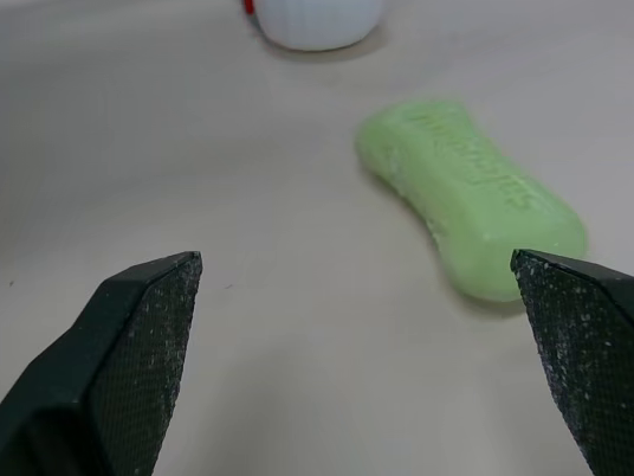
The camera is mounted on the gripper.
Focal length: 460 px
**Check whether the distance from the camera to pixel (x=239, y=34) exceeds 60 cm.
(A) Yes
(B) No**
B

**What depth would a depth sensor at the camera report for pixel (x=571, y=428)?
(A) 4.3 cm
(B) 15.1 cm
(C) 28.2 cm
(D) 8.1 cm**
D

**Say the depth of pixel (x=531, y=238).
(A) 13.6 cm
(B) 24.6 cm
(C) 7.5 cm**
A

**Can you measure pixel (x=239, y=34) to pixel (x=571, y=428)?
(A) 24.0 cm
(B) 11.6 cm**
A

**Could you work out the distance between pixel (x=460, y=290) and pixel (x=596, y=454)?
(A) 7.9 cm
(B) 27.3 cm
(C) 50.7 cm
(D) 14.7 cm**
A

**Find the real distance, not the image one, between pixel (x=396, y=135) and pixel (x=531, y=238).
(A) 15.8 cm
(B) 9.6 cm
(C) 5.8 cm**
C

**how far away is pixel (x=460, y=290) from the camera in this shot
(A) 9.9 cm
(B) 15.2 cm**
B

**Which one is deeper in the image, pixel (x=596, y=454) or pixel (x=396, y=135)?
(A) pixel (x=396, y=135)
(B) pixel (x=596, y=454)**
A

